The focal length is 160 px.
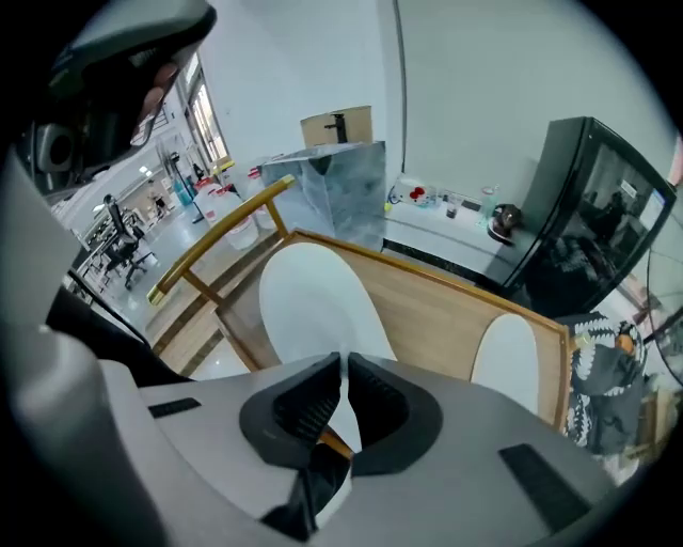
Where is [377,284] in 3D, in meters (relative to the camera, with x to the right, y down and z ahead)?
(0.058, 0.015, 0.282)

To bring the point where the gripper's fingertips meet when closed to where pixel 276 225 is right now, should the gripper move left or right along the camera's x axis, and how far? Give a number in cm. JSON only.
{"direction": "left", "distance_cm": 16.5}

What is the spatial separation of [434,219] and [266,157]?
65.68 inches

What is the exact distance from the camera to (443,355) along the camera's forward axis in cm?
19.0

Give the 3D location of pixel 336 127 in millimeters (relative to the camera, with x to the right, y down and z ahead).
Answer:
(-45, -855, 728)

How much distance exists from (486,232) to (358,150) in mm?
849

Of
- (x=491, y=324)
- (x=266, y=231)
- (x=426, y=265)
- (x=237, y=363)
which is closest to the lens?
(x=491, y=324)

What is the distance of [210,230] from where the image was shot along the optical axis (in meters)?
0.255

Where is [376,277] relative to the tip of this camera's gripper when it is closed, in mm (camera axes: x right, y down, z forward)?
(65, -51, 186)

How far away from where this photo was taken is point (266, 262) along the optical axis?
365mm

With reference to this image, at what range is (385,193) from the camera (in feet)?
3.178

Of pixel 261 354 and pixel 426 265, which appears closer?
pixel 261 354

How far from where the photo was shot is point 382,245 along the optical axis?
4.237 feet

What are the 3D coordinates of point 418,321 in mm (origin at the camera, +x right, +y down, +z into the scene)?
(114, 68, 229)

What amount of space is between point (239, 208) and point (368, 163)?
680 mm

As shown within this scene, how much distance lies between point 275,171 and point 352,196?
1.296 ft

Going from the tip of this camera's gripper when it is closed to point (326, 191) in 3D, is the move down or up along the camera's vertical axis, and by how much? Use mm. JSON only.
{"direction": "up", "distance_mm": 381}

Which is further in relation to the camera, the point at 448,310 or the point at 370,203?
the point at 370,203

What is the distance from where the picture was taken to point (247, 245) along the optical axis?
4.281ft

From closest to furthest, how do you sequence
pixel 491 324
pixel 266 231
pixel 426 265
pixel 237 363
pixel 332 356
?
pixel 332 356 → pixel 491 324 → pixel 237 363 → pixel 426 265 → pixel 266 231

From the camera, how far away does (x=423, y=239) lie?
1.061 metres

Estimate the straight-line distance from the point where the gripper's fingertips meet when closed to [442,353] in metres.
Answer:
0.176

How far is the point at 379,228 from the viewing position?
1096mm

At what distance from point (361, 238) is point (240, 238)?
1057mm

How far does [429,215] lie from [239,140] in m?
2.348

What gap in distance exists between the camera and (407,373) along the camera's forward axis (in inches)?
2.95

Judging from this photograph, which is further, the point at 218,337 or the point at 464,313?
the point at 218,337
